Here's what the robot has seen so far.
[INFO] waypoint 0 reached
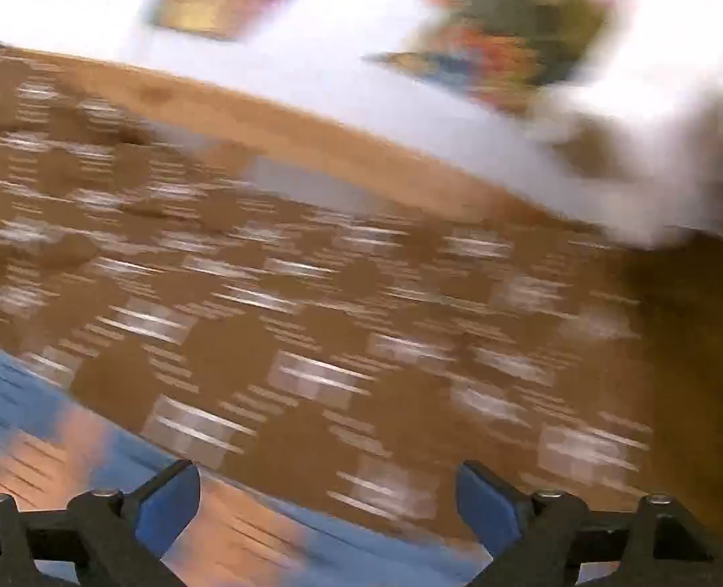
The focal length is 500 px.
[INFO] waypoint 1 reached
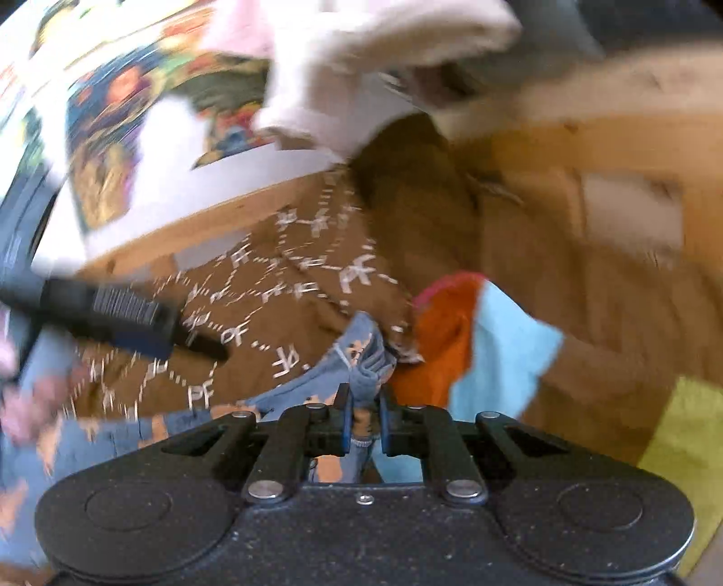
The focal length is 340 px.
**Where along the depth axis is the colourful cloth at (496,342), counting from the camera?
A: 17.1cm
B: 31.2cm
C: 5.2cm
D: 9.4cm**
A

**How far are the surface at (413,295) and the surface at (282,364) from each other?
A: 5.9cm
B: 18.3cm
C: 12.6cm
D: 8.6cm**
C

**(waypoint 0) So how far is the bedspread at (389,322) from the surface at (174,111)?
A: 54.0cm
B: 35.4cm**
B

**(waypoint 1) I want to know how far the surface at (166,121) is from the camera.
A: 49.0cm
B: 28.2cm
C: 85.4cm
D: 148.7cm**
A

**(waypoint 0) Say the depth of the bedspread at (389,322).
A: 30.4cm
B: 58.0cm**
A

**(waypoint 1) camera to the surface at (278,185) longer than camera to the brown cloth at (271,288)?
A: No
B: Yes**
B

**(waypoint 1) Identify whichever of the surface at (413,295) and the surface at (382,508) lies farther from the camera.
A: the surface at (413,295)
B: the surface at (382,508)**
A

